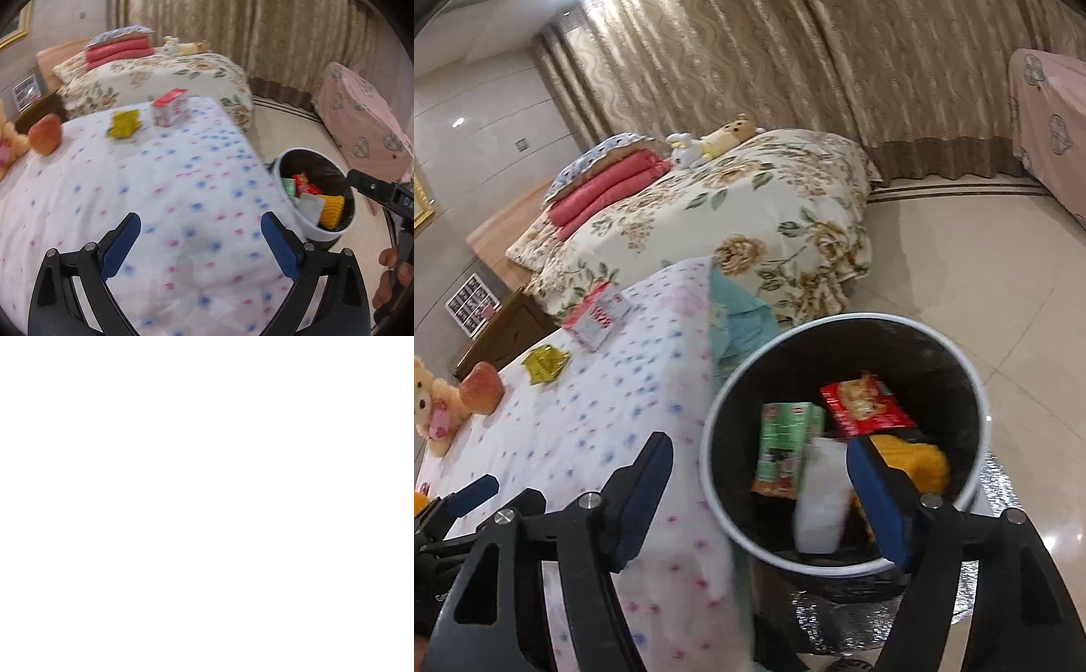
> The spot at pixel (323,86) or the white dotted bedspread at (155,186): which one is farther away from the camera?
The spot at pixel (323,86)
> The white trash bin at (314,230) or the yellow wrapper at (124,124): which one is farther away from the camera?
The yellow wrapper
> The red-and-white packet at (169,110) or the spot at pixel (201,77): which one is farther away from the camera?
The spot at pixel (201,77)
